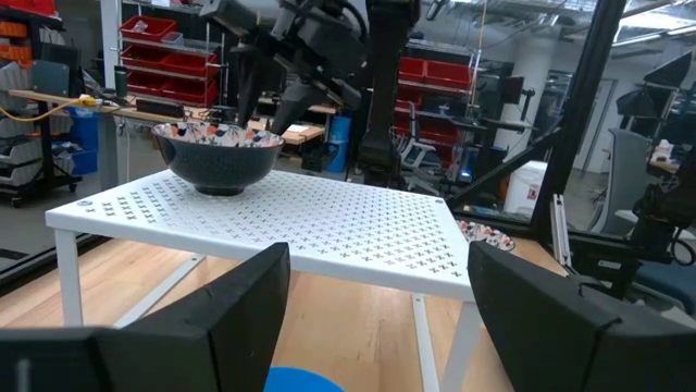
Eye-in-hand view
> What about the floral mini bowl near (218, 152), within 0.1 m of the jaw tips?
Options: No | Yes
No
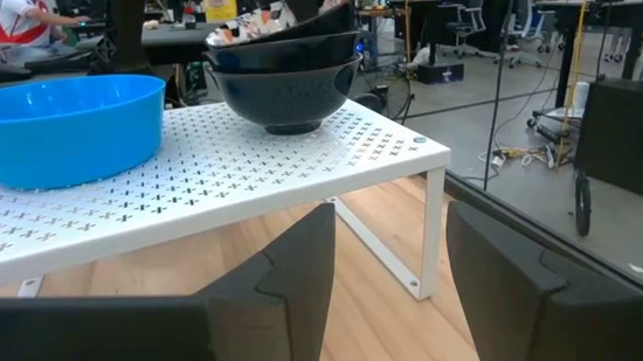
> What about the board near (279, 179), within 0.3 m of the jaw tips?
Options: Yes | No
Yes
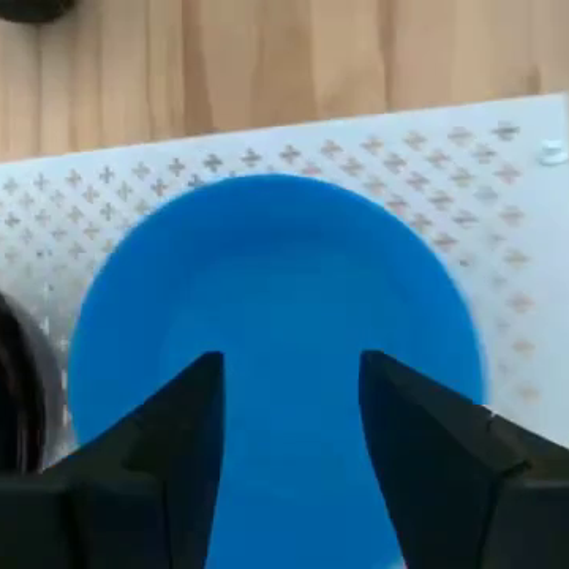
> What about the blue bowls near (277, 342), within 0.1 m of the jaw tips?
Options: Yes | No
Yes
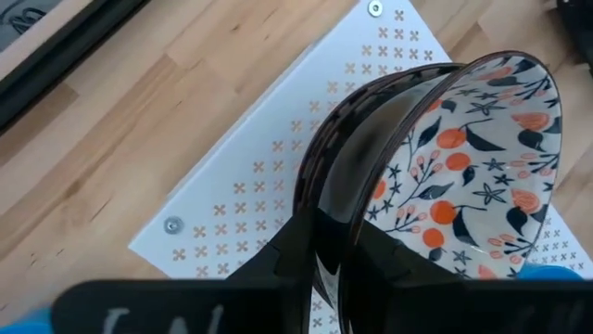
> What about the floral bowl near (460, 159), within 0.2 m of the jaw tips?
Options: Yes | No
Yes
